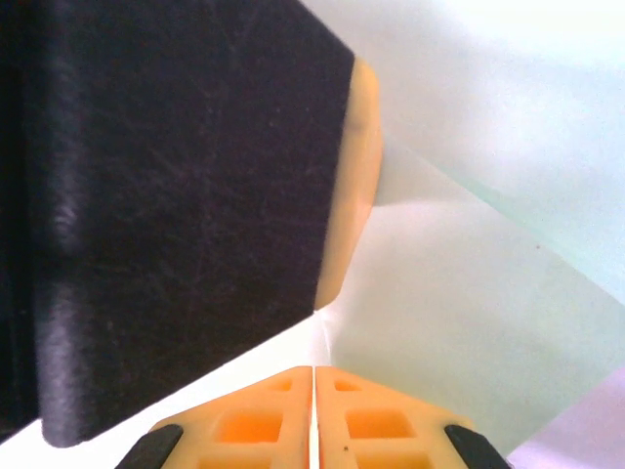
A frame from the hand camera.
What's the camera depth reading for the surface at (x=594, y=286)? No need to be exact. 8 cm
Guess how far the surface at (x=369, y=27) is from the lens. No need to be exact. 8 cm
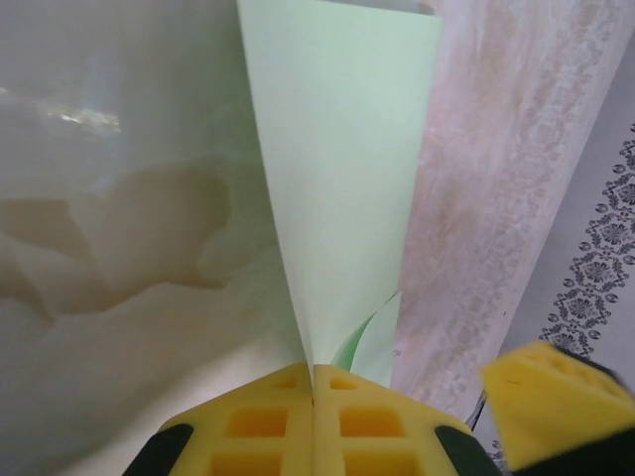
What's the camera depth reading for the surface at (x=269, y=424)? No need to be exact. 7 cm
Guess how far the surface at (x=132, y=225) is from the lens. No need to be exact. 7 cm
